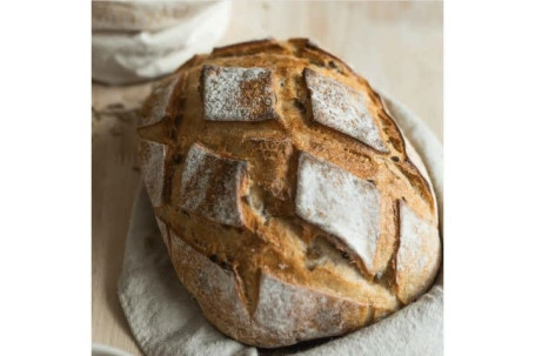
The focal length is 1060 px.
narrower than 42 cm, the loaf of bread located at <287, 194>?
yes
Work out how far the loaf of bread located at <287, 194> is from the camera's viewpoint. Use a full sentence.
From the viewpoint of this photo, the loaf of bread located at <287, 194> is 71 cm away.
